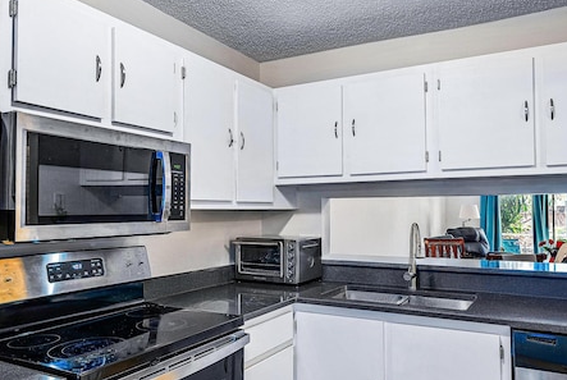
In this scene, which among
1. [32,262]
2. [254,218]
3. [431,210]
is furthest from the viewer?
[431,210]

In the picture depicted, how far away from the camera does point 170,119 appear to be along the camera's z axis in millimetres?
2109

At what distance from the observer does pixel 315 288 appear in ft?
8.60

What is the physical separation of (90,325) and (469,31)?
96.6 inches

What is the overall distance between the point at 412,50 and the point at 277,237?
140 cm

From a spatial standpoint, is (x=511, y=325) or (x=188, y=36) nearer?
(x=511, y=325)

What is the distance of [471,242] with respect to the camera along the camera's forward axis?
384 centimetres

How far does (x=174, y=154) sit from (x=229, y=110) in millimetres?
583

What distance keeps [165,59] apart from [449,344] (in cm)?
179

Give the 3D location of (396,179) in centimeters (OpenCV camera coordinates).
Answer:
(62, -5, 247)

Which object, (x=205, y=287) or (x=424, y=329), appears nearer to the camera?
(x=424, y=329)

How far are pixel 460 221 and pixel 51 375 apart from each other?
341 cm

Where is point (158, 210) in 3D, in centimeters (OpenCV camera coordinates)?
(-51, 9, 189)

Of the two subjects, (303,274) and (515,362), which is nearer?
(515,362)

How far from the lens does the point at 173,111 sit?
6.98 ft

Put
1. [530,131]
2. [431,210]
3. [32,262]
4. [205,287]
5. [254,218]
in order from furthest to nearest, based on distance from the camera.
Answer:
[431,210]
[254,218]
[205,287]
[530,131]
[32,262]

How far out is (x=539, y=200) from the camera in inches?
99.0

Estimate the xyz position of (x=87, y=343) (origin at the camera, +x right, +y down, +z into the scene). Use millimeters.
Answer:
(-662, 522, 1549)

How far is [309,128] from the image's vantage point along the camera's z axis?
2728 millimetres

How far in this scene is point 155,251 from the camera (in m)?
2.36

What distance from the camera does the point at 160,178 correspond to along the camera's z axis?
74.9 inches

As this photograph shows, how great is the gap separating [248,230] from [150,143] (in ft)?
4.34

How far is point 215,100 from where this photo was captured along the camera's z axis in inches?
94.1
